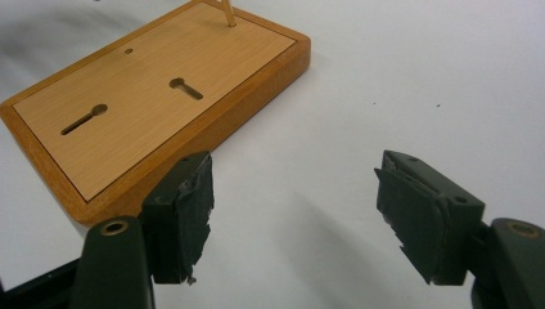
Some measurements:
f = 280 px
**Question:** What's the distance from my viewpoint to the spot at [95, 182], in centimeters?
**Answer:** 13.4cm

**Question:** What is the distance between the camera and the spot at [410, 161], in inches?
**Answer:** 3.4in

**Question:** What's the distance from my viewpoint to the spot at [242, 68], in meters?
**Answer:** 0.176m

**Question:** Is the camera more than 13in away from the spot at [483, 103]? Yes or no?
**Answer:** no

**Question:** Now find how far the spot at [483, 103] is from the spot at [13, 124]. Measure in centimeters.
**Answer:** 28.3cm

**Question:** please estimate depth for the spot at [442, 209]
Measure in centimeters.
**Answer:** 6.7cm

